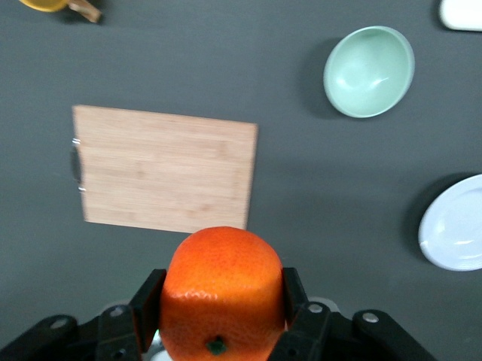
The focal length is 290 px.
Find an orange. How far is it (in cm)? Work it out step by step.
Location: (221, 289)
Opposite edges: (161, 294), (282, 294)
Size in pixels = 282 - 161 = 121 px
Physical size ≈ 5.7 cm
Depth = focal length · physical size / size in pixels = 290 · 5.7 / 121 = 13.7 cm
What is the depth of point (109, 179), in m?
0.573
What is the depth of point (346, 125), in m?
0.537
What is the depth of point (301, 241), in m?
0.628
